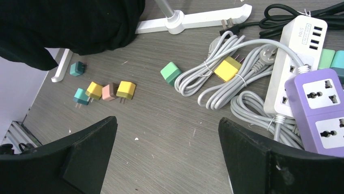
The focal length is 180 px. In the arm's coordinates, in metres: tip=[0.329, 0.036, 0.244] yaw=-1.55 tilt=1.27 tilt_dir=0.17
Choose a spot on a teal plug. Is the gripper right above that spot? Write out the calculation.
Teal plug: at (337, 61)
Spot straight below the gripper: (219, 145)
Offset right in the picture ≈ 0.201 m
Offset up in the picture ≈ 0.113 m
Picture right, in the arm's axes = (cos(yaw), sin(yaw)) = (cos(-1.55), sin(-1.55)) = (0.021, -1.000)
Picture up, in the arm's axes = (-sin(yaw), cos(yaw)) = (1.000, 0.021)
Move = offset right × picture right + offset up × picture up = 0.201 × (0.021, -1.000) + 0.113 × (1.000, 0.021) = (0.117, -0.199) m
Target = tip + move = (0.329, 0.036) + (0.117, -0.199) = (0.446, -0.163) m
Length of the move = √(0.117² + (-0.199)²) = 0.231 m
Lined up (within 0.02 m)? 0.231 ≥ 0.02, so no
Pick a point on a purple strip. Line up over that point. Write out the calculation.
Purple strip: at (317, 111)
Spot straight below the gripper: (219, 145)
Offset right in the picture ≈ 0.144 m
Offset up in the picture ≈ 0.026 m
Picture right, in the arm's axes = (cos(yaw), sin(yaw)) = (cos(-1.55), sin(-1.55)) = (0.021, -1.000)
Picture up, in the arm's axes = (-sin(yaw), cos(yaw)) = (1.000, 0.021)
Move = offset right × picture right + offset up × picture up = 0.144 × (0.021, -1.000) + 0.026 × (1.000, 0.021) = (0.029, -0.143) m
Target = tip + move = (0.329, 0.036) + (0.029, -0.143) = (0.358, -0.107) m
Length of the move = √(0.029² + (-0.143)²) = 0.146 m
Lined up already (within 0.02 m)? 0.146 ≥ 0.02, so no
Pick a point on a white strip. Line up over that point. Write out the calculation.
White strip: at (300, 48)
Spot straight below the gripper: (219, 145)
Offset right in the picture ≈ 0.151 m
Offset up in the picture ≈ 0.127 m
Picture right, in the arm's axes = (cos(yaw), sin(yaw)) = (cos(-1.55), sin(-1.55)) = (0.021, -1.000)
Picture up, in the arm's axes = (-sin(yaw), cos(yaw)) = (1.000, 0.021)
Move = offset right × picture right + offset up × picture up = 0.151 × (0.021, -1.000) + 0.127 × (1.000, 0.021) = (0.130, -0.148) m
Target = tip + move = (0.329, 0.036) + (0.130, -0.148) = (0.459, -0.112) m
Length of the move = √(0.130² + (-0.148)²) = 0.197 m
Lined up already (within 0.02 m)? 0.197 ≥ 0.02, so no
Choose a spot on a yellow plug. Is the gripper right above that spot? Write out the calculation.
Yellow plug: at (227, 68)
Spot straight below the gripper: (219, 145)
Offset right in the picture ≈ 0.037 m
Offset up in the picture ≈ 0.145 m
Picture right, in the arm's axes = (cos(yaw), sin(yaw)) = (cos(-1.55), sin(-1.55)) = (0.021, -1.000)
Picture up, in the arm's axes = (-sin(yaw), cos(yaw)) = (1.000, 0.021)
Move = offset right × picture right + offset up × picture up = 0.037 × (0.021, -1.000) + 0.145 × (1.000, 0.021) = (0.146, -0.034) m
Target = tip + move = (0.329, 0.036) + (0.146, -0.034) = (0.475, 0.002) m
Length of the move = √(0.146² + (-0.034)²) = 0.150 m
Lined up (within 0.02 m)? 0.150 ≥ 0.02, so no
